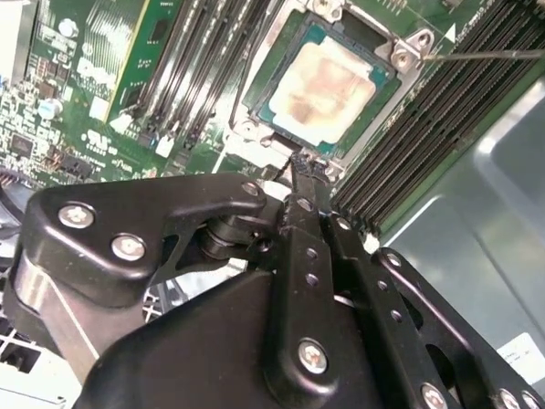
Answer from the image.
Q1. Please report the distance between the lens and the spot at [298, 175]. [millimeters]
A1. 147 mm.

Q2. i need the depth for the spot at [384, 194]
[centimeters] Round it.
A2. 22 cm.

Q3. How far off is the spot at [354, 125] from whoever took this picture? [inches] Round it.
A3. 8 in.

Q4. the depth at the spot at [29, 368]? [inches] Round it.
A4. 8 in.

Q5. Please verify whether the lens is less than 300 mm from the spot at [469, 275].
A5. Yes.

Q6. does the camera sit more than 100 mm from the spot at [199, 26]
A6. Yes.

